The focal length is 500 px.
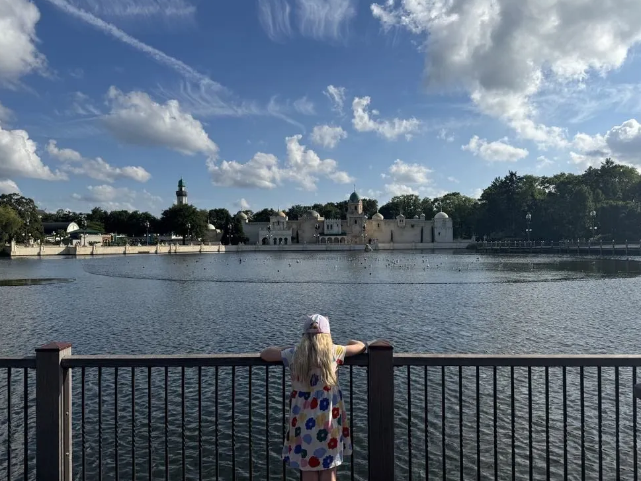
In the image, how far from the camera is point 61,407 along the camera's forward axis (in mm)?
4266

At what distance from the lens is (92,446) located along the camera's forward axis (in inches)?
333

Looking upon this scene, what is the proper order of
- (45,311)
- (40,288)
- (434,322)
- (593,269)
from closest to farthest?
(434,322) < (45,311) < (40,288) < (593,269)

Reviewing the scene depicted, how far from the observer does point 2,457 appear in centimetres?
811

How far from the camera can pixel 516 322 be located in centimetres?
1841

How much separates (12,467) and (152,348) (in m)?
6.94

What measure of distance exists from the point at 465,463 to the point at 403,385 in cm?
313

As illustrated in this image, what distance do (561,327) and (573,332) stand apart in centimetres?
99

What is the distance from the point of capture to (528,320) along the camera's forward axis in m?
18.8

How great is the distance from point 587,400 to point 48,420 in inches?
380

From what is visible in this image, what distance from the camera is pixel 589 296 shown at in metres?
25.5

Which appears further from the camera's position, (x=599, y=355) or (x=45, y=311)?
(x=45, y=311)

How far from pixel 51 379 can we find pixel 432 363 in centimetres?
318

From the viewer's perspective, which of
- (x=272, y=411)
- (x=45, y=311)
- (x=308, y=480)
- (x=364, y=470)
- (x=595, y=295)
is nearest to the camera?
(x=308, y=480)

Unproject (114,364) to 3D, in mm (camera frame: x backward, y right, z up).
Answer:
(-4277, -1751, -1056)

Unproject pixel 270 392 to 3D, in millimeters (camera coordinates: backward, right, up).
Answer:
(-10763, -1073, -3250)

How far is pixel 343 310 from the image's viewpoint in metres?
21.8

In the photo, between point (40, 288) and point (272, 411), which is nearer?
point (272, 411)

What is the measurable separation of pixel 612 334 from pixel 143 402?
14.0m

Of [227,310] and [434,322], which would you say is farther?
[227,310]

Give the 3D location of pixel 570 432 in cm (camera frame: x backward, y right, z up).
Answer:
(-867, 430, -330)

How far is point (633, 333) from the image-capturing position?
634 inches

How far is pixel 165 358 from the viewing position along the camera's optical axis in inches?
166
